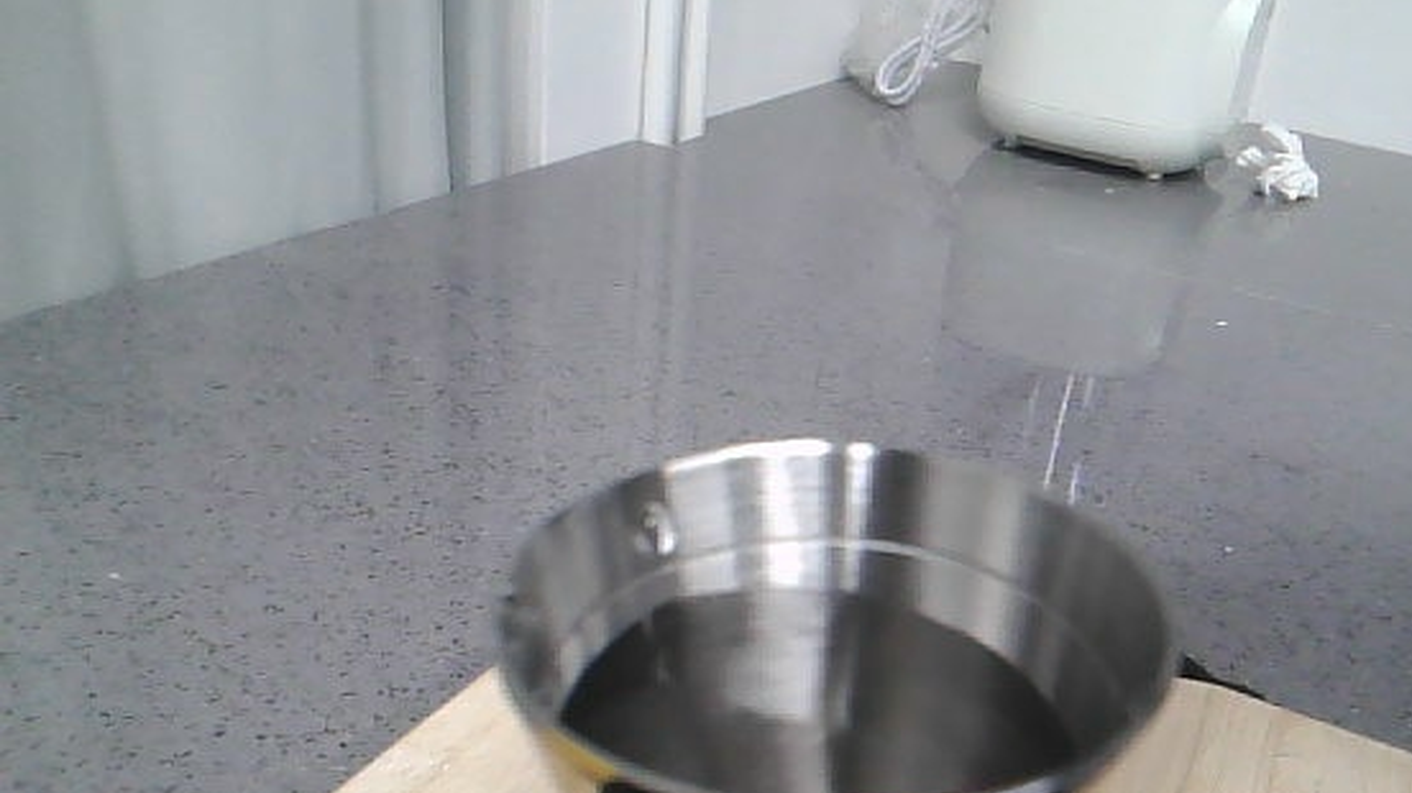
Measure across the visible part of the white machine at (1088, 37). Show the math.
Physical size ≈ 21.4 cm
Opposite edges: (994, 19), (1255, 71)
Size in the image = √((1255 - 994)² + (71 - 19)²) = 266 px
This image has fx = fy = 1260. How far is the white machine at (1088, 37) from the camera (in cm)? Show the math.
Depth = focal length × physical size / size in the image = 1260 × 21.4 / 266 = 101.4 cm
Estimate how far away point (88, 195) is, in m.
0.550
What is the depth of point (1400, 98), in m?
1.223
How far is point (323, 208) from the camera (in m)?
0.667
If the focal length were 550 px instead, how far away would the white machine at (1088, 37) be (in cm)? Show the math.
Depth = focal length × physical size / size in the image = 550 × 21.4 / 266 = 44.2 cm
